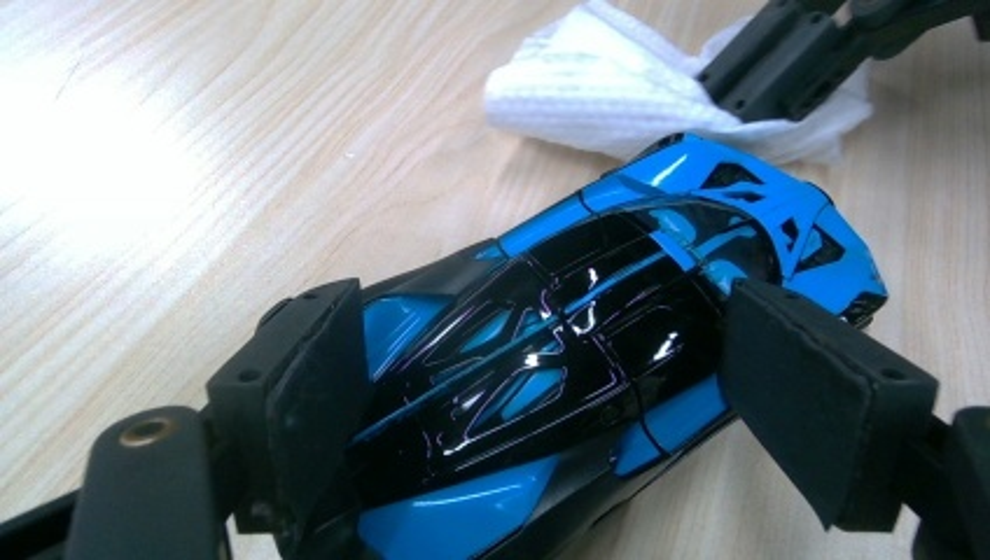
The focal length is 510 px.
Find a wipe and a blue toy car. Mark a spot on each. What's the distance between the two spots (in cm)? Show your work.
Wipe: at (596, 89), depth ≈ 14.0 cm
Blue toy car: at (545, 339), depth ≈ 9.4 cm
Gap in the image plane ≈ 6.6 cm
Depth gap = 14.0 − 9.4 = 4.6 cm
Distance = √(gap in the image plane² + depth gap²) = √(6.6² + 4.6²) = 8.0 cm
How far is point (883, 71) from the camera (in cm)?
19.1
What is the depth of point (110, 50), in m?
0.207
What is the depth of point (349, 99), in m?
0.187
